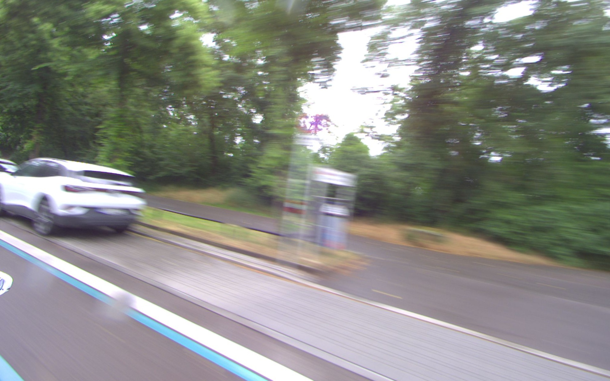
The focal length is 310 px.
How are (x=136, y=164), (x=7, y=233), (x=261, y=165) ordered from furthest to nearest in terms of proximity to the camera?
1. (x=136, y=164)
2. (x=261, y=165)
3. (x=7, y=233)

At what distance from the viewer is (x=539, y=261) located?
10.2 m

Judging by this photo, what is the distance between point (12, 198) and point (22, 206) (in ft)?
1.92

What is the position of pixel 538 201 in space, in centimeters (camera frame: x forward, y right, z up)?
(1180, 872, -10)

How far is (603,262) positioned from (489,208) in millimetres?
3863

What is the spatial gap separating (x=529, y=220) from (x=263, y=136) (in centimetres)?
1283

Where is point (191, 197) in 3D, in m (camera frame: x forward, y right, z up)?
(17.10, -6.27, 0.09)

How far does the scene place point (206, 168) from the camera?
20769mm

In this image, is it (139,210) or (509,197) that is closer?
(139,210)

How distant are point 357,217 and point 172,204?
867 centimetres

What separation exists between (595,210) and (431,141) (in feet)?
19.2

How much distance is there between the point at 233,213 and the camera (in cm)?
1387

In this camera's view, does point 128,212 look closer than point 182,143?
Yes

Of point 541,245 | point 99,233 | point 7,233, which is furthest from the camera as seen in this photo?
point 541,245

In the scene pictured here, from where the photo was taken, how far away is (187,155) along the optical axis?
2037cm

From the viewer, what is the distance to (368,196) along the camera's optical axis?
13066 mm

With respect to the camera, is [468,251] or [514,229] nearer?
[468,251]

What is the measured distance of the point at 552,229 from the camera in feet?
35.2

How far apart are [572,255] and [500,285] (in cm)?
662

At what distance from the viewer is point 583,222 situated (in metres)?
10.8

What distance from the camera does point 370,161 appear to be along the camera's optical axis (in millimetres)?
12500

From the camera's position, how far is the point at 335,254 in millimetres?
7350

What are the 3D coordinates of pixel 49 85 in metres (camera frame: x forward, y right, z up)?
(15.98, -13.10, 5.58)
